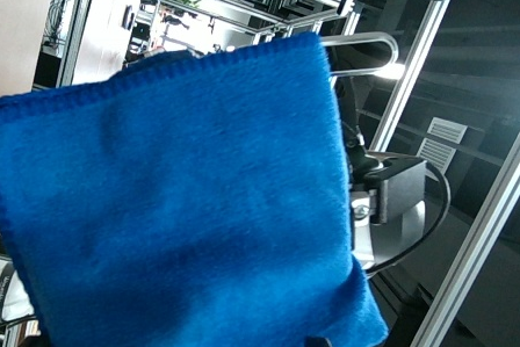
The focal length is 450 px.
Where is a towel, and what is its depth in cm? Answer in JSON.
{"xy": [170, 196], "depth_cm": 16.7}
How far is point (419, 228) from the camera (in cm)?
32.9
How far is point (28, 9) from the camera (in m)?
1.194
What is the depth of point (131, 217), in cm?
16.2
